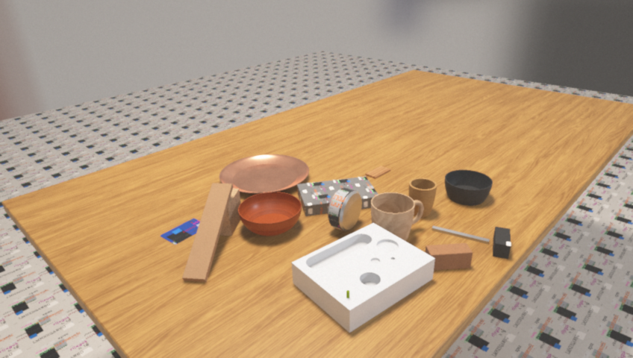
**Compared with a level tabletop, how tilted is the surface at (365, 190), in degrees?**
0

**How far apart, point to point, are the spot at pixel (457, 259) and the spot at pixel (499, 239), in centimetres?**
10

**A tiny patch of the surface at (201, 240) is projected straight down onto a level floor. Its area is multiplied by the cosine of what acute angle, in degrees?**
26

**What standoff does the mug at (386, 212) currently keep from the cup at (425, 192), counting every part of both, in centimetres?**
3

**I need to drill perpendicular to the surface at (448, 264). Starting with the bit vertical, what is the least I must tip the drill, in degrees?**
90

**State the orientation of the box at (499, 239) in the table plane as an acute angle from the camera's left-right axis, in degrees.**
70

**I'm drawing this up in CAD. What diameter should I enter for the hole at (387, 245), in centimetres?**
4

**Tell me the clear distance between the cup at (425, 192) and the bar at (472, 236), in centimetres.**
4

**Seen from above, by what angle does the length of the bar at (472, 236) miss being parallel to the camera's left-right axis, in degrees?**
29

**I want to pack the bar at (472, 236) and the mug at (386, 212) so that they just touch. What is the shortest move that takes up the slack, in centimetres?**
3

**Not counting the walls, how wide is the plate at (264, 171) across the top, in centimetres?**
22

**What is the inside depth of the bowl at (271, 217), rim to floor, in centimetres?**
4

